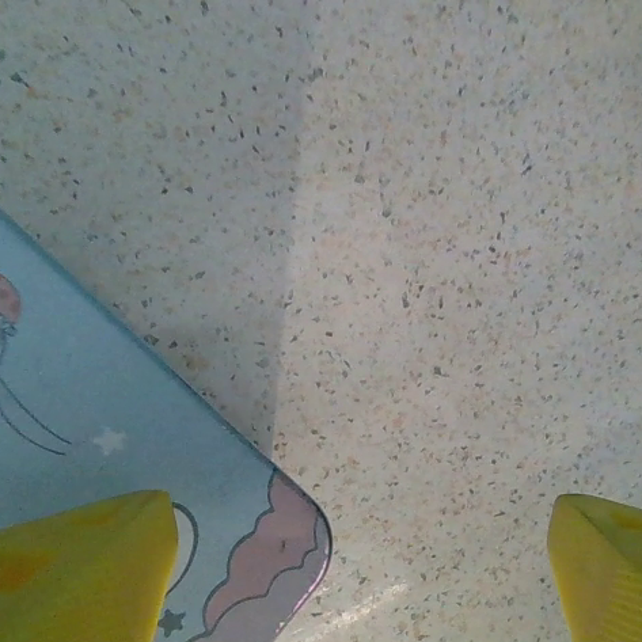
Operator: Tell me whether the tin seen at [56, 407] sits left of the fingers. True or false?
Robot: true
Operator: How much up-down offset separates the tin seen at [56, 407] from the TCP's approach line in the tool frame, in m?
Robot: I'd say 0.009 meters up.
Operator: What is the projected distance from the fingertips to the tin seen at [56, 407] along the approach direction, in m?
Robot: Around 0.019 meters forward.
